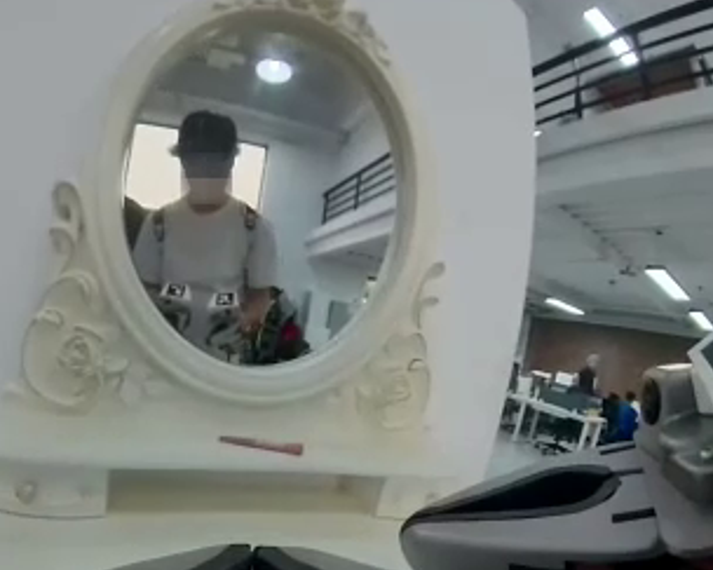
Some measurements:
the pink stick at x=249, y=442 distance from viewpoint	424 millimeters
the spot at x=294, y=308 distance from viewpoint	563 millimeters
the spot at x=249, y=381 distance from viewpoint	480 millimeters
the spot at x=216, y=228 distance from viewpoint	511 millimeters
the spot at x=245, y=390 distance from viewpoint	473 millimeters
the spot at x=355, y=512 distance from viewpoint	469 millimeters
